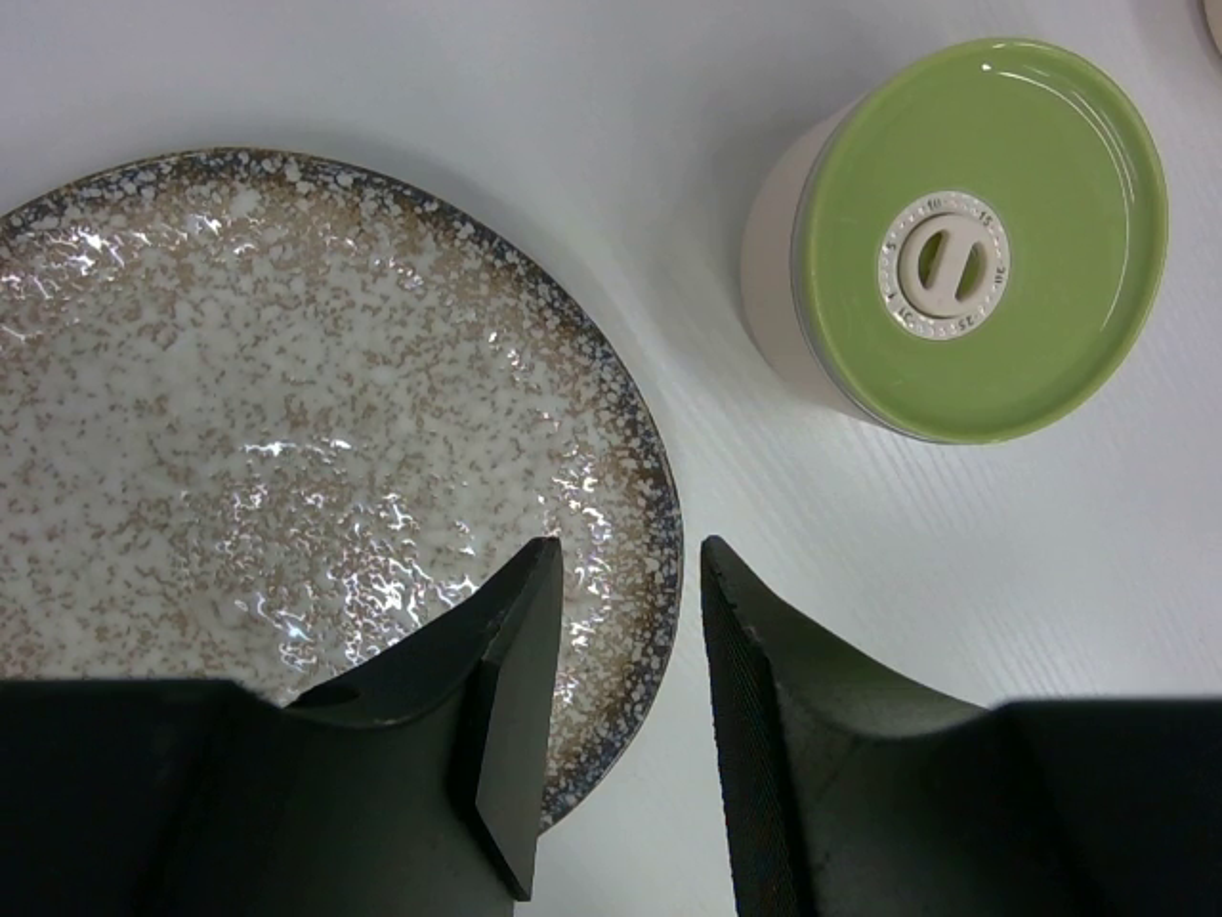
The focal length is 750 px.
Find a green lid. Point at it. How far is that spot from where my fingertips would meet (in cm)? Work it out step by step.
Where the fingertips would meet: at (625, 556), depth ≈ 14.9 cm
Green lid: at (1012, 138), depth ≈ 21.3 cm
Ahead = object depth − fingertip depth = 21.3 − 14.9 = 6.4 cm
Right of the fingertips ≈ 11.2 cm
Down from the fingertips ≈ -11.2 cm
Total distance = √(ahead² + right² + down²) = √(6.4² + 11.2² + (-11.2)²) = 17.1 cm
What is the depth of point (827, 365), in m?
0.219
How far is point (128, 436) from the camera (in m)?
0.248
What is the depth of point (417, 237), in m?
0.244
